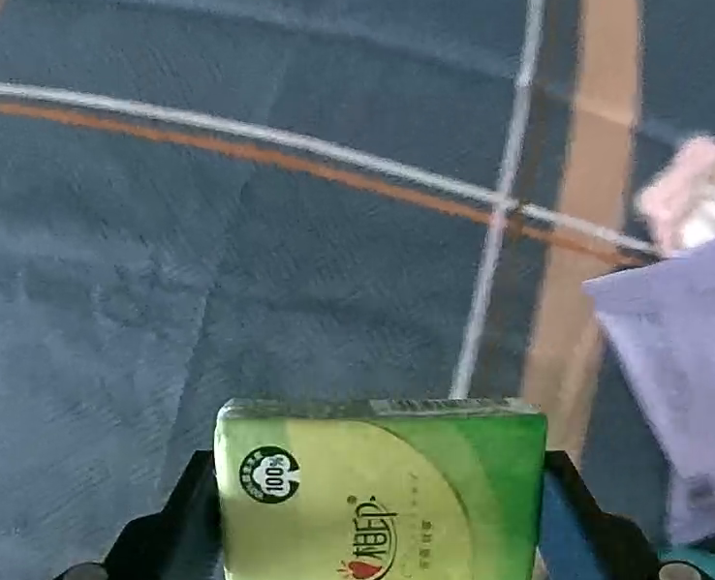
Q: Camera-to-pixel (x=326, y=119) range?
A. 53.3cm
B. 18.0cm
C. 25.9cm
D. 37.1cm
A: B.
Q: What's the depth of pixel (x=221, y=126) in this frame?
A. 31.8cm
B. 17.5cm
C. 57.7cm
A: B.
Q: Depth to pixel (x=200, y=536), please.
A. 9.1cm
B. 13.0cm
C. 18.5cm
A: A.
